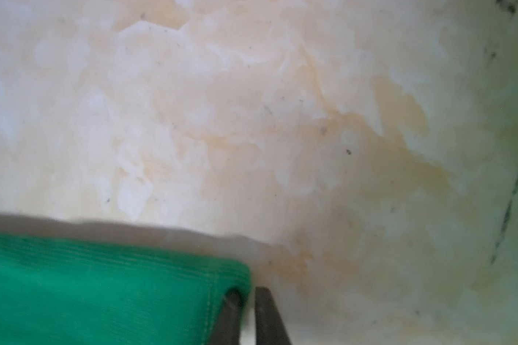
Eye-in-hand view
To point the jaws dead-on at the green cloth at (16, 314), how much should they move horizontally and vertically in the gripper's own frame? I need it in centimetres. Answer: 10.2 cm left; 1.6 cm down
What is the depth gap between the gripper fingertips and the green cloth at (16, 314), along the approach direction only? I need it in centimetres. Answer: approx. 1.1 cm
